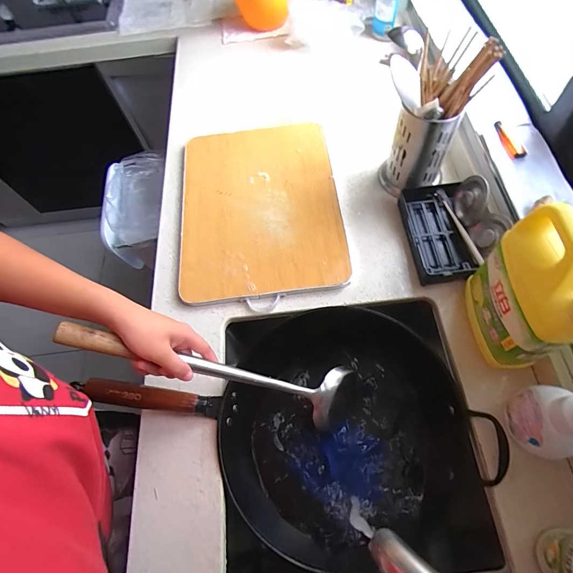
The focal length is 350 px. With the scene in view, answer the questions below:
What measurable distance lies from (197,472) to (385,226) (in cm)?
50.6

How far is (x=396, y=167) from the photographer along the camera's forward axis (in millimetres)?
636

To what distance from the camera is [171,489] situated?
484mm

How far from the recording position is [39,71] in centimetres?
110.2

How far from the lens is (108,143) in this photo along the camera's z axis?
136.1cm

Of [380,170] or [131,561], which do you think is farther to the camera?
[380,170]

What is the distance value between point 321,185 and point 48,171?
1.334 metres

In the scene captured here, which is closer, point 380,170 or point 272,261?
point 272,261

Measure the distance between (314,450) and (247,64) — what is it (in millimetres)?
1059

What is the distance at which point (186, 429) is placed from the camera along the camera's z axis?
1.700 ft

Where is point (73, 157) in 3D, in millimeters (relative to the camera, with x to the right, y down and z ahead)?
(-840, -511, 1426)

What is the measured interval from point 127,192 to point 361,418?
747 mm

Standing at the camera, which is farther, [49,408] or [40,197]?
[40,197]

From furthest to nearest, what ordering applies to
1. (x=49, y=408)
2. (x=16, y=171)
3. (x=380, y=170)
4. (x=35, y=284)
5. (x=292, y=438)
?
(x=16, y=171) > (x=380, y=170) > (x=292, y=438) > (x=35, y=284) > (x=49, y=408)

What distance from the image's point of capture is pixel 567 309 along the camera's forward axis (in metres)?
0.345

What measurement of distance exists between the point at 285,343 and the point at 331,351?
0.257 feet

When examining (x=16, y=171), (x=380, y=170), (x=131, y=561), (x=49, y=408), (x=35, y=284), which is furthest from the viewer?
(x=16, y=171)

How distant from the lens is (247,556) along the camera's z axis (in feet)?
1.982

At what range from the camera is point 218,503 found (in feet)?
1.544

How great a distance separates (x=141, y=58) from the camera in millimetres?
1033

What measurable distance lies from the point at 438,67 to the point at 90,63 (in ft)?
3.322

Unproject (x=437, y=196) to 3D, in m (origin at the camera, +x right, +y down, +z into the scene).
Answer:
(0.282, -0.168, 0.642)

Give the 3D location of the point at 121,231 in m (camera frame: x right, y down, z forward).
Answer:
(-0.355, -0.118, 0.777)
